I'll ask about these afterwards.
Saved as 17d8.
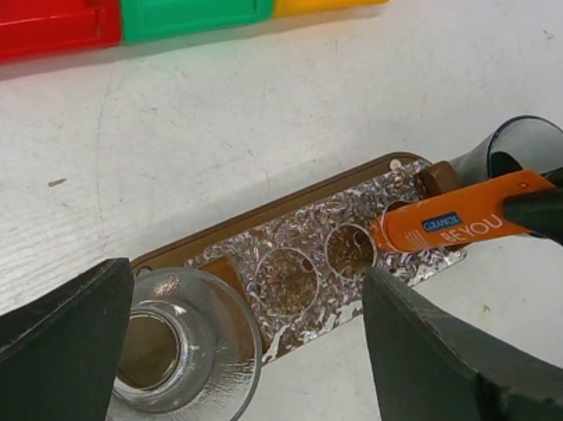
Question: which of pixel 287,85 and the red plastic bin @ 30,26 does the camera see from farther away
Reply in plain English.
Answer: That would be pixel 287,85.

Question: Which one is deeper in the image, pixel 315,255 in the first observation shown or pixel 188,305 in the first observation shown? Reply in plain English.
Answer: Pixel 315,255 in the first observation shown is deeper.

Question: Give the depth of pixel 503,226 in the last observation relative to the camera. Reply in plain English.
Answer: Roughly 27.8 cm.

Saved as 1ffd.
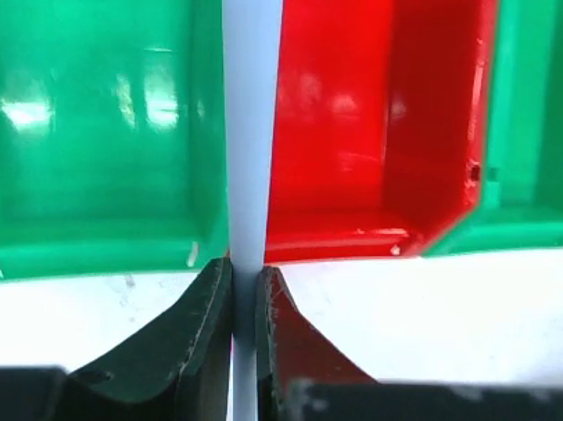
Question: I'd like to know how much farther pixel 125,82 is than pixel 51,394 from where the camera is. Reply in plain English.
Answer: 24.8 cm more distance.

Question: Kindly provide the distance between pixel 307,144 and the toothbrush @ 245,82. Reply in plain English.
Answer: The distance is about 20.6 cm.

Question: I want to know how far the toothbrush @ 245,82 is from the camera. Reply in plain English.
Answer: Estimated at 11.4 cm.

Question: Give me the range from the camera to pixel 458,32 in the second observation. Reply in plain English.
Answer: Roughly 27.0 cm from the viewpoint.

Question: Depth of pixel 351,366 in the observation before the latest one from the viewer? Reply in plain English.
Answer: It's about 43.3 cm away.

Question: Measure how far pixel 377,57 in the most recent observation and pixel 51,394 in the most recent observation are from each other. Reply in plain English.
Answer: Approximately 31.6 cm.

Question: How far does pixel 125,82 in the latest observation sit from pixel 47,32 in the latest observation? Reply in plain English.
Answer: 4.4 cm

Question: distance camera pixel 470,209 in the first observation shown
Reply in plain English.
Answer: About 29.4 cm from the camera.

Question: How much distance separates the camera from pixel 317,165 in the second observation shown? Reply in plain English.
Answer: It's about 32.2 cm away.

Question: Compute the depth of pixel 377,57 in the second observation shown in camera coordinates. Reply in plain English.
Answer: About 32.3 cm.

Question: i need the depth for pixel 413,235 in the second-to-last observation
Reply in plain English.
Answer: Pixel 413,235 in the second-to-last observation sits about 33.4 cm away.

